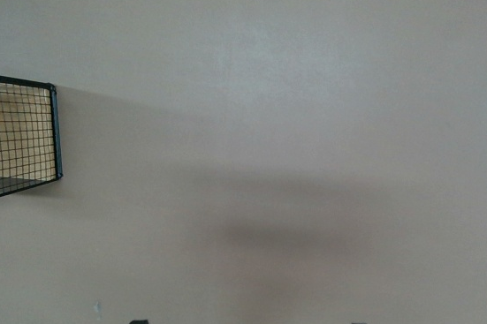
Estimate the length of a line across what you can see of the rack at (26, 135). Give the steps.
True size ≈ 16.0 cm
Edges: (26, 80), (26, 189)
Size in pixels = 189 − 80 = 109 px
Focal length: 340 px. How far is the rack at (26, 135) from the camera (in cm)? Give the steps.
Distance = focal length × true size ÷ size in pixels = 340 × 16.0 ÷ 109 = 49.9 cm
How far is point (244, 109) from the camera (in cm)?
56.2
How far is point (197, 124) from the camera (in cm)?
56.9
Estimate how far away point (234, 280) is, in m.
0.646
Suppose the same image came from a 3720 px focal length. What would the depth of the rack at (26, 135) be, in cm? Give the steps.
Distance = focal length × true size ÷ size in pixels = 3720 × 16.0 ÷ 109 = 546.1 cm
